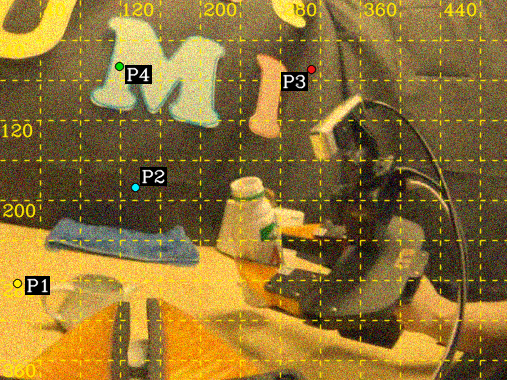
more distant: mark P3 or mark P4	mark P3
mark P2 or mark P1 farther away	mark P2
